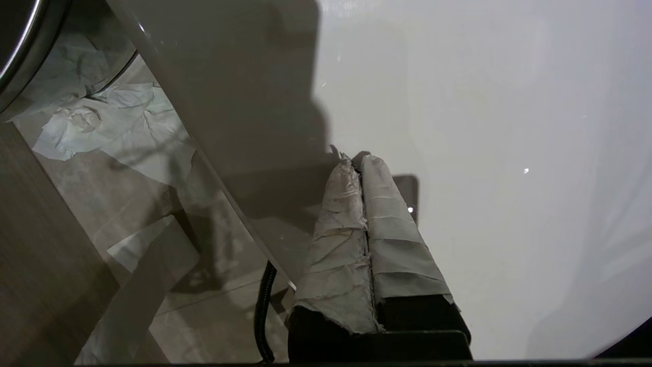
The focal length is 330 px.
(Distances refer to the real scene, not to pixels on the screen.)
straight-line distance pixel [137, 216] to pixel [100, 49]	34 cm
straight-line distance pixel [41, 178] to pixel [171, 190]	18 cm
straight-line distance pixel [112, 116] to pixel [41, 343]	31 cm
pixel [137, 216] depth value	58 cm
